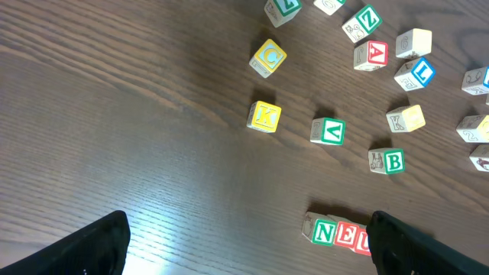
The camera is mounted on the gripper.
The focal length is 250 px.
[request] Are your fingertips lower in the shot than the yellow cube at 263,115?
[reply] yes
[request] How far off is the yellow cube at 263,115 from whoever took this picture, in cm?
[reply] 28.8 centimetres
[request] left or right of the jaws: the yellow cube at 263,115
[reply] right
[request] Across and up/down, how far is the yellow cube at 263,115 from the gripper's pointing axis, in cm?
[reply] right: 2.0 centimetres and down: 3.2 centimetres
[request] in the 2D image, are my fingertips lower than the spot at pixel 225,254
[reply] no
